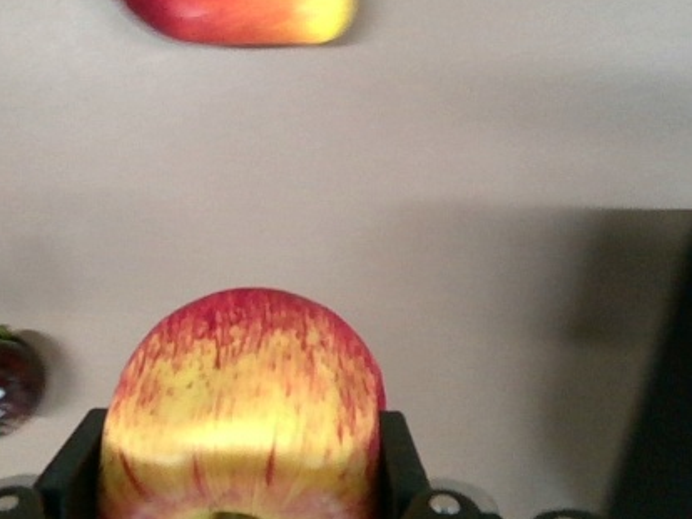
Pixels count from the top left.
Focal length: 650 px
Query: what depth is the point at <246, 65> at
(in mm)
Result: 343
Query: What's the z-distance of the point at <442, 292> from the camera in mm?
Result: 381
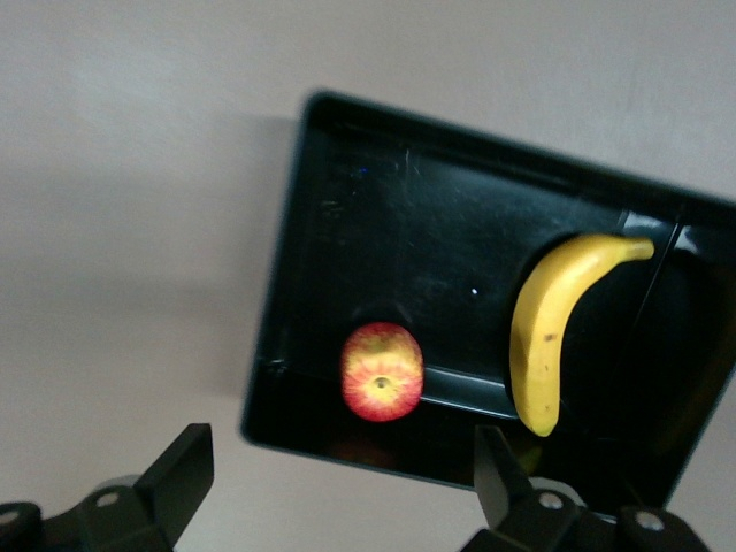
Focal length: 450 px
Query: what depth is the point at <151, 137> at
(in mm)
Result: 352
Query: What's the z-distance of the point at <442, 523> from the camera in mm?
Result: 455
